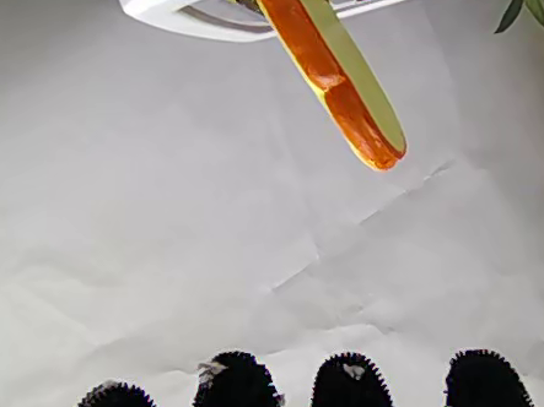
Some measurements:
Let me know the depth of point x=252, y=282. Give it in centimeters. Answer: 77.9
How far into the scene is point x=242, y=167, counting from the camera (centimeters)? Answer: 77.6
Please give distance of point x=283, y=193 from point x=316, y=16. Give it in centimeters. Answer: 55.4
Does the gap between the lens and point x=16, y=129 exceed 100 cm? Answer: no
